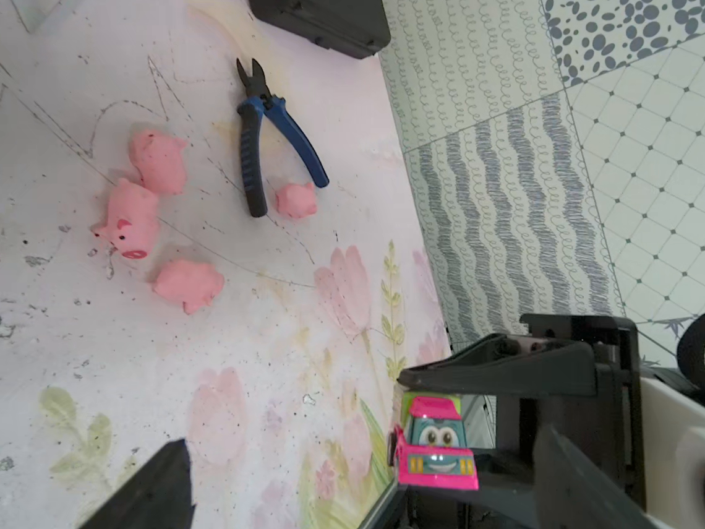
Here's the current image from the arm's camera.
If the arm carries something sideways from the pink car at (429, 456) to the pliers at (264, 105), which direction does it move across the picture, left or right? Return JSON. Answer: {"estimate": "left"}
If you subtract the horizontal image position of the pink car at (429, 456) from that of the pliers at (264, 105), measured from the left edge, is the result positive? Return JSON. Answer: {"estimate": "no"}
